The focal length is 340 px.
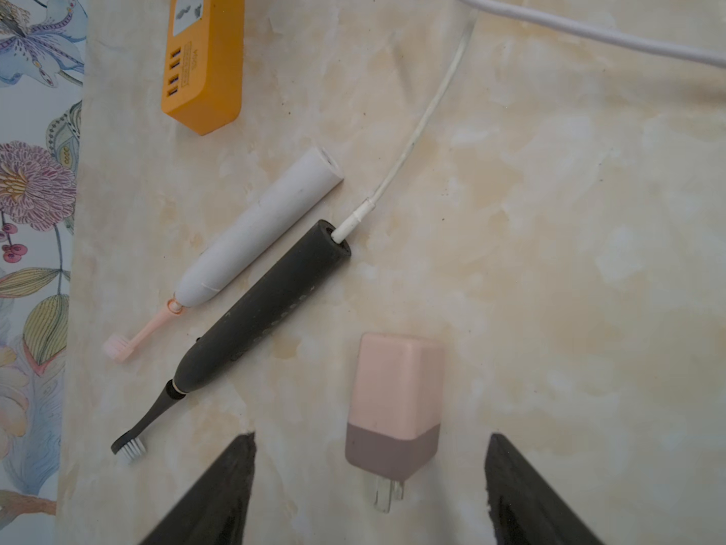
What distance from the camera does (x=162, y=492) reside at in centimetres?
23.2

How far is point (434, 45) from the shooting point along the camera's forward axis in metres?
0.181

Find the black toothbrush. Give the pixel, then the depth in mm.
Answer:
[266,301], 185 mm

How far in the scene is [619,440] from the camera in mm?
121

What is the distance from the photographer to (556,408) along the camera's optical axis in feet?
0.432

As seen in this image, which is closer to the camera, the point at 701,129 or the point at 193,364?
the point at 701,129

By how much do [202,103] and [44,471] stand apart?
1.084 ft

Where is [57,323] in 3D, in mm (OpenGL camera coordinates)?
(-306, -47, -354)

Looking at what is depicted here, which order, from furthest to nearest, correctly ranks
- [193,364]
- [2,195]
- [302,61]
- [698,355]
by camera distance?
1. [2,195]
2. [302,61]
3. [193,364]
4. [698,355]

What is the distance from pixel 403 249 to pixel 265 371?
0.348 feet

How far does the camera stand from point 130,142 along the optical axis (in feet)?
1.082

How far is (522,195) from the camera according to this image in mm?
149

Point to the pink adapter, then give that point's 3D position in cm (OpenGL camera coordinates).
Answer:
(393, 401), at (1.1, -4.3, -12.3)

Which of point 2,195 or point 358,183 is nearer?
point 358,183

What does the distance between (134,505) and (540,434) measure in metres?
0.266

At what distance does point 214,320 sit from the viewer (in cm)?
23.3

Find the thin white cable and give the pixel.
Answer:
(423, 121)

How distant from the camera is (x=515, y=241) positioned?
14.7cm

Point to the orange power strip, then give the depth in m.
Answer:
(203, 42), 0.236 m

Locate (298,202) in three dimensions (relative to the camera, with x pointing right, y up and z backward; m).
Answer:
(-0.036, 0.037, -0.191)

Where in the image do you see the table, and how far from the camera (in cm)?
(628, 333), 12.4 cm

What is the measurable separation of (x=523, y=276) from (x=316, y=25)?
0.674 ft

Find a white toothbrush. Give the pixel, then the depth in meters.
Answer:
(258,232), 0.200 meters
